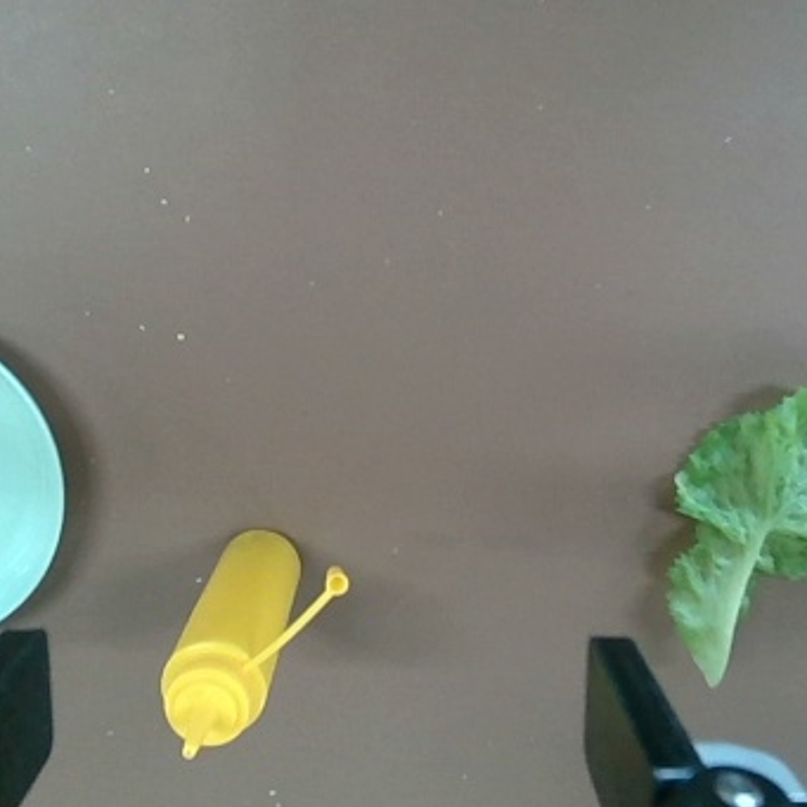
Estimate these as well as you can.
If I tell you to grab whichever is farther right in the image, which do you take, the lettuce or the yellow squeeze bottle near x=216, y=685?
the lettuce
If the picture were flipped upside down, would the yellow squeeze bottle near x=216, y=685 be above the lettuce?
yes
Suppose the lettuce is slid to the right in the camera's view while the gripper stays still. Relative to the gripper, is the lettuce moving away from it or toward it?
away from it
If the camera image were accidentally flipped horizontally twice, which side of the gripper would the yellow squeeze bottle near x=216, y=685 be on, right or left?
left
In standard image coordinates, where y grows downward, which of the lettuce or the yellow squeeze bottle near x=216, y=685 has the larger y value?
the yellow squeeze bottle
